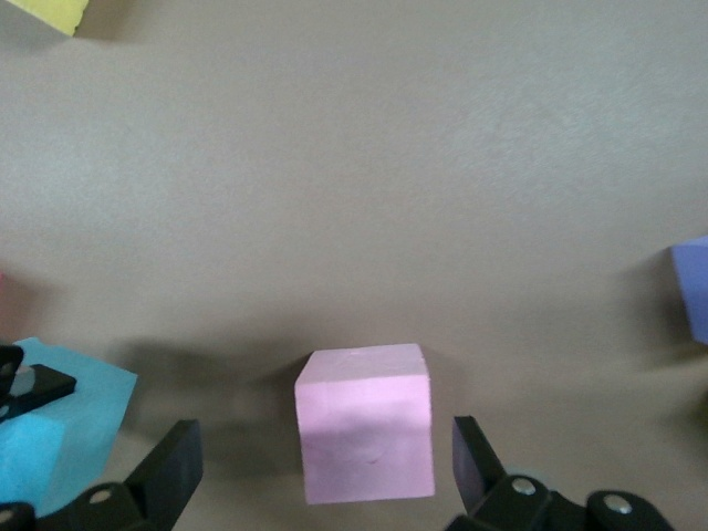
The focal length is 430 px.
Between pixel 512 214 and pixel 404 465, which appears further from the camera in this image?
pixel 512 214

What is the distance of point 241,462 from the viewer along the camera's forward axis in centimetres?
26.6

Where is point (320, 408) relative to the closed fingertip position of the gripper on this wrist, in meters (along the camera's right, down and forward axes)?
(-0.005, 0.002, 0.023)

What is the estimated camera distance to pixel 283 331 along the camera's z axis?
259 millimetres

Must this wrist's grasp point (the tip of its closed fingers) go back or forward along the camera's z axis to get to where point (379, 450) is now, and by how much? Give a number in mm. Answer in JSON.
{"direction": "forward", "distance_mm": 22}

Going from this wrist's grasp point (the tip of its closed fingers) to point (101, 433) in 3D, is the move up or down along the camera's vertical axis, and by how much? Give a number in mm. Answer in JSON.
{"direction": "down", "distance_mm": 23}

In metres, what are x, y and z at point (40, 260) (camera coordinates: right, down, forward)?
(-0.197, -0.004, 0.264)

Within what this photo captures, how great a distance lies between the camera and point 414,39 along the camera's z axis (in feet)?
0.805

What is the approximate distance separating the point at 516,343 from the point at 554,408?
0.047m

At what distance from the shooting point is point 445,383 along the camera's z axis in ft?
0.844

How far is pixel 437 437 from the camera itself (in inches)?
10.23

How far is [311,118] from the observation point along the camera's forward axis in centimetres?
25.1

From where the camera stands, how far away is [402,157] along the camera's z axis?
0.250 m

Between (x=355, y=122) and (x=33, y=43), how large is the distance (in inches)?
7.87

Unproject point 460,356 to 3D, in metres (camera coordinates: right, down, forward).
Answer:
(0.062, 0.054, 0.256)

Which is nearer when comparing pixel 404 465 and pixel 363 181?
pixel 404 465

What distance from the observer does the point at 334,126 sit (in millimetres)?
251

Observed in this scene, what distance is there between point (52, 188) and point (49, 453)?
16.1 centimetres

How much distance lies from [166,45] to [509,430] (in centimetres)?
30.9

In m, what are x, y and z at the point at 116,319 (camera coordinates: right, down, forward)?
(-0.149, 0.032, 0.264)

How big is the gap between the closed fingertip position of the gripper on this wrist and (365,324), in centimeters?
9.8

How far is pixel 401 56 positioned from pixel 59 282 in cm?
24.9

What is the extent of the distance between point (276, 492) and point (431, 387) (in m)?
0.118

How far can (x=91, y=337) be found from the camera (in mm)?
265
